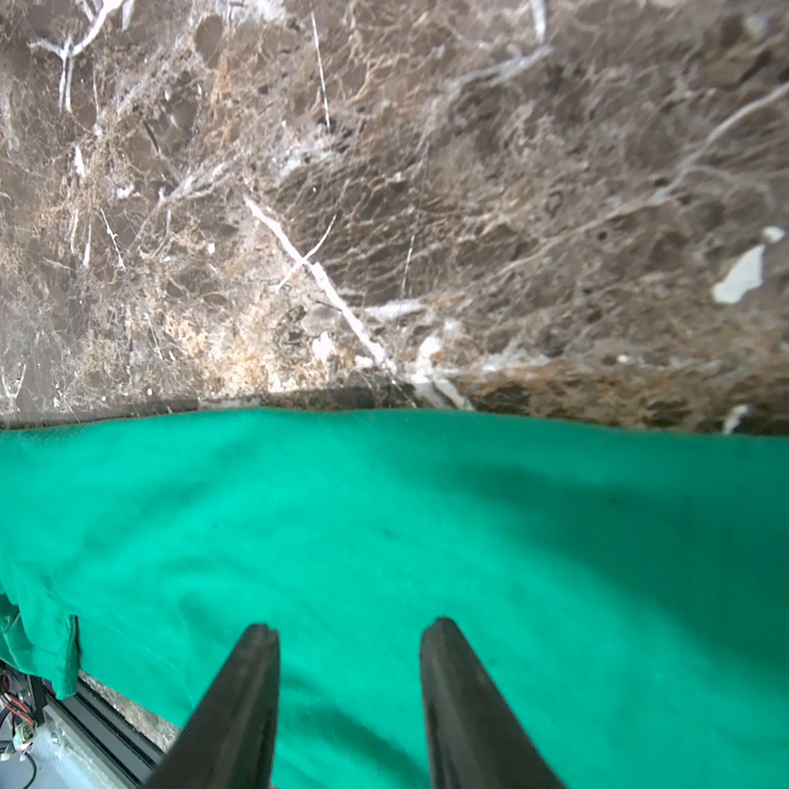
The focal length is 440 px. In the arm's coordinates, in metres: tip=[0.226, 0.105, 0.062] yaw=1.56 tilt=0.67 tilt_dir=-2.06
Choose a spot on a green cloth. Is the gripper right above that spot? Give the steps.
Green cloth: pixel (690, 598)
Where the gripper would land: (446, 543)
Offset right in the image ~ 0.060 m
Offset up in the image ~ 0.006 m, after correcting for the viewing angle (in raw pixels, the point is below the landing spot)
Image right, in the arm's axes = (cos(yaw), sin(yaw)) = (cos(1.56), sin(1.56)) = (0.011, 1.000)
Image up, in the arm's axes = (-sin(yaw), cos(yaw)) = (-1.000, 0.011)
Move = offset right * image right + offset up * image up = 0.060 * (0.011, 1.000) + 0.006 * (-1.000, 0.011) = (-0.005, 0.060) m
Target = tip + move = (0.226, 0.105) + (-0.005, 0.060) = (0.221, 0.165) m
Length of the move = sqrt((-0.005)**2 + 0.060**2) = 0.060 m
Lined up (within 0.02 m)? 0.060 >= 0.02, so no
